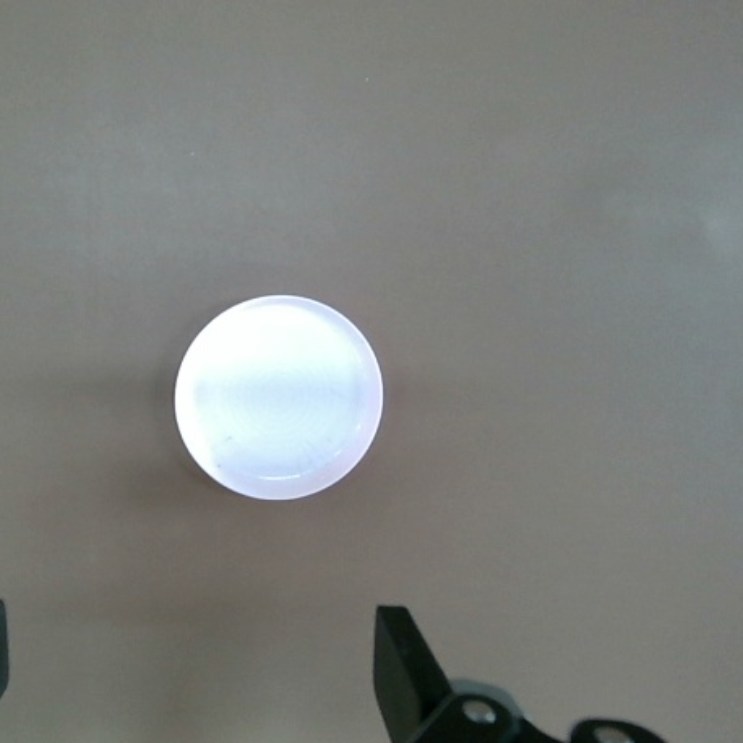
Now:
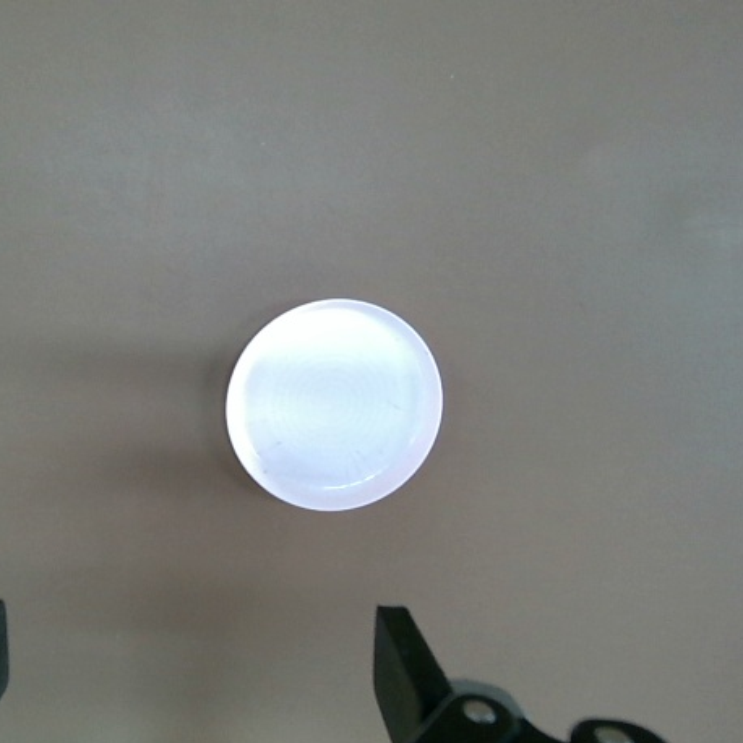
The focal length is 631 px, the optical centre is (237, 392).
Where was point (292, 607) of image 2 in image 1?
[257, 597]
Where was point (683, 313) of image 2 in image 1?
[609, 289]
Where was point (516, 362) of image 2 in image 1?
[452, 345]
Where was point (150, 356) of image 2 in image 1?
[100, 362]
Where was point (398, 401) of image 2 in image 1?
[341, 390]
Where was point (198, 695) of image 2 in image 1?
[173, 688]
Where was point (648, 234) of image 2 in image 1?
[567, 215]
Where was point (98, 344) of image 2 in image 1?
[50, 354]
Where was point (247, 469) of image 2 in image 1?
[201, 465]
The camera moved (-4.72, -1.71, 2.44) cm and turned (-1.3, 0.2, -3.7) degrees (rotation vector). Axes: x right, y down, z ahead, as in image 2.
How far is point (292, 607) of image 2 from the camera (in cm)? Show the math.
In image 1: (257, 597)
Lens distortion: small
With the camera's turn undone = (257, 597) rotated by (1.3, -0.2, 3.7) degrees = (242, 582)
Shift in x = 242 - 292 = -50 px
Pixels from centre = 242 - 237 = 5 px
Depth = (focal length * move right - pixels from centre * move ahead) / shift = (631 * (-4.72) - 5 * 2.44) / (-50) = (-2978.32 - 12.2) / (-50) = -2990.52 / (-50) = 59.8 cm
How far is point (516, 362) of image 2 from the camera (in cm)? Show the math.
In image 1: (452, 345)
Lens distortion: small
With the camera's turn undone = (452, 345) rotated by (1.3, -0.2, 3.7) degrees = (453, 345)
Shift in x = 453 - 516 = -63 px
Pixels from centre = 453 - 237 = 216 px
Depth = (focal length * move right - pixels from centre * move ahead) / shift = (631 * (-4.72) - 216 * 2.44) / (-63) = (-2978.32 - 527.04) / (-63) = -3505.36 / (-63) = 55.6 cm
